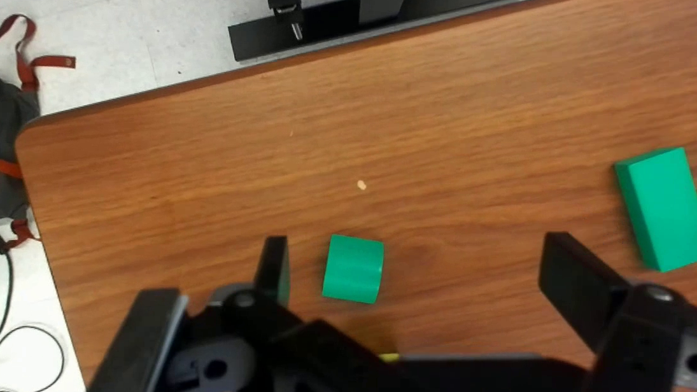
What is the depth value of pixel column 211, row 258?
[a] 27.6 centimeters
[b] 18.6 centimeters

a

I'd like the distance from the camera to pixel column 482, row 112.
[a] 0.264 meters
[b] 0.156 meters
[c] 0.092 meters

a

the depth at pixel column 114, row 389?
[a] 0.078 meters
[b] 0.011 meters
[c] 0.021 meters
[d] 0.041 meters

a

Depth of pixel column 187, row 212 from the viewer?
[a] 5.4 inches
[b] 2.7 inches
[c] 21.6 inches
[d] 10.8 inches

d

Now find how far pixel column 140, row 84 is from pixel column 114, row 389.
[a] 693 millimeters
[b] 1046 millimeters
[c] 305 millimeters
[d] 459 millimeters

b

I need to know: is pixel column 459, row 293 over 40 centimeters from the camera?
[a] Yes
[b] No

b

